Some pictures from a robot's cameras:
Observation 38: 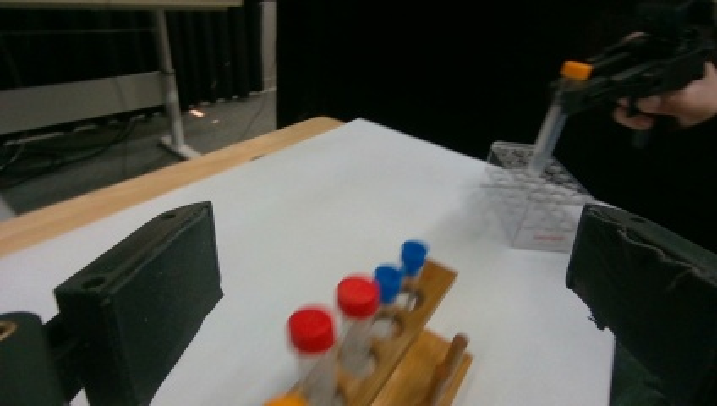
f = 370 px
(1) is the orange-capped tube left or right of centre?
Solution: Right.
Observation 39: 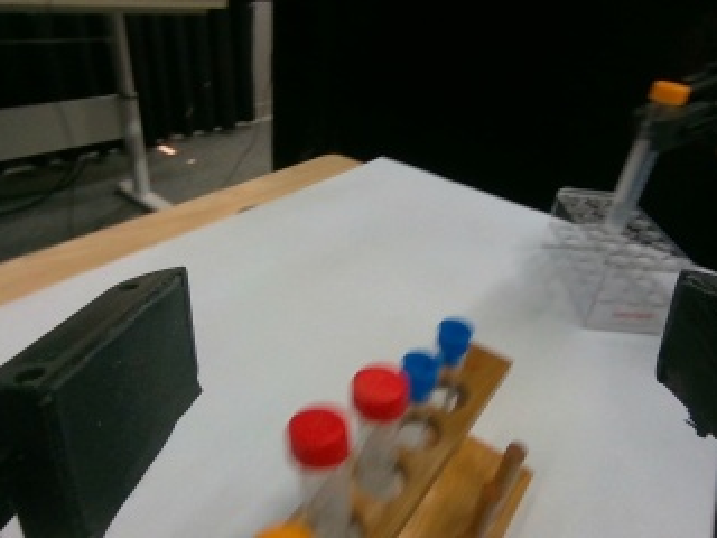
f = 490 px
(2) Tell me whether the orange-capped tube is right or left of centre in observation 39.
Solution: Right.
